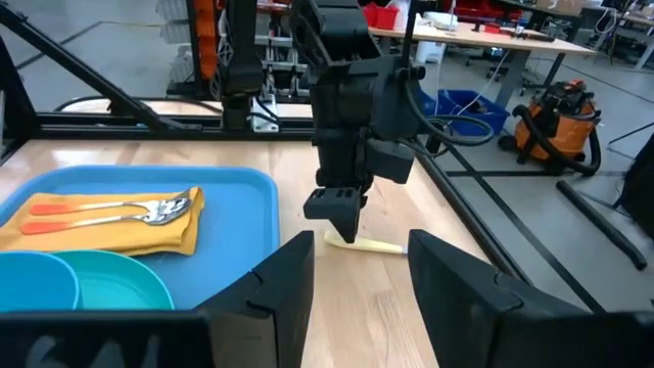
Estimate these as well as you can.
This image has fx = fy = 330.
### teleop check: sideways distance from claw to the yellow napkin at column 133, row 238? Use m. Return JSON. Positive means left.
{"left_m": 0.243}

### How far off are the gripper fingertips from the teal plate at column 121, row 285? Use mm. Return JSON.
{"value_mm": 350}

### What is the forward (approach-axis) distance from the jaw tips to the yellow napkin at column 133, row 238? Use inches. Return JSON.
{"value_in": 9.7}

